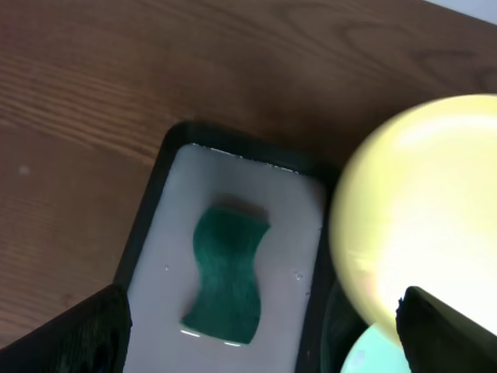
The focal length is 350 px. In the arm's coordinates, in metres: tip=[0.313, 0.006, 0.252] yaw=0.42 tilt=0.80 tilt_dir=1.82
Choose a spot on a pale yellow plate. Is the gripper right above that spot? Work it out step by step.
Pale yellow plate: pixel (468, 217)
Going straight down, the gripper lands at: (217, 298)
Error right in the picture ~ 0.164 m
Error up in the picture ~ 0.055 m
Picture right, in the arm's axes = (cos(yaw), sin(yaw)) = (cos(0.42), sin(0.42)) = (0.913, 0.408)
Picture up, in the arm's axes = (-sin(yaw), cos(yaw)) = (-0.408, 0.913)
Move = error right * picture right + error up * picture up = 0.164 * (0.913, 0.408) + 0.055 * (-0.408, 0.913) = (0.127, 0.117) m
Target = tip + move = (0.313, 0.006) + (0.127, 0.117) = (0.440, 0.123) m
Distance to move = sqrt(0.127**2 + 0.117**2) = 0.173 m
Lined up (within 0.02 m)? 0.173 >= 0.02, so no
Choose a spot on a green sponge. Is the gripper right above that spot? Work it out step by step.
Green sponge: pixel (223, 317)
Going straight down, the gripper lands at: (217, 298)
Error right in the picture ~ 0.006 m
Error up in the picture ~ -0.016 m
Picture right, in the arm's axes = (cos(yaw), sin(yaw)) = (cos(0.42), sin(0.42)) = (0.913, 0.408)
Picture up, in the arm's axes = (-sin(yaw), cos(yaw)) = (-0.408, 0.913)
Move = error right * picture right + error up * picture up = 0.006 * (0.913, 0.408) + (-0.016) * (-0.408, 0.913) = (0.012, -0.012) m
Target = tip + move = (0.313, 0.006) + (0.012, -0.012) = (0.325, -0.006) m
Distance to move = sqrt(0.012**2 + (-0.012)**2) = 0.017 m
Lined up (within 0.02 m)? 0.017 < 0.02, so yes
